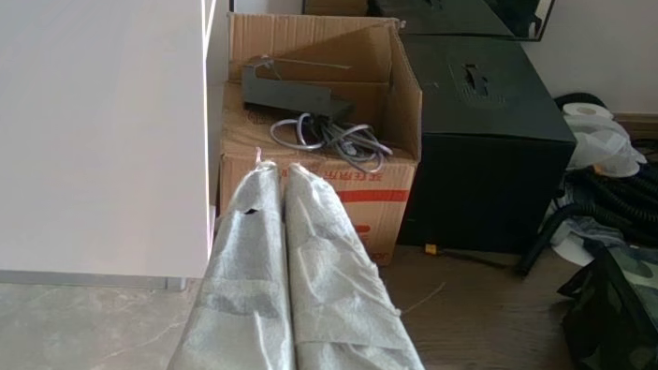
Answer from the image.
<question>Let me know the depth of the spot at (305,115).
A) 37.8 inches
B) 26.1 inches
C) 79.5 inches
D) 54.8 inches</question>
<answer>A</answer>
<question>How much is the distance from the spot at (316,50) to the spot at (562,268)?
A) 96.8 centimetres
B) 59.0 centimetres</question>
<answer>B</answer>
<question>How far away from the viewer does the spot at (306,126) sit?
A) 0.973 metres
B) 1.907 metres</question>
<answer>A</answer>
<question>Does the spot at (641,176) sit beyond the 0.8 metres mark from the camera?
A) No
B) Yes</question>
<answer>B</answer>
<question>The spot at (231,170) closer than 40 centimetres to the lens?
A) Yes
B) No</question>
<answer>B</answer>
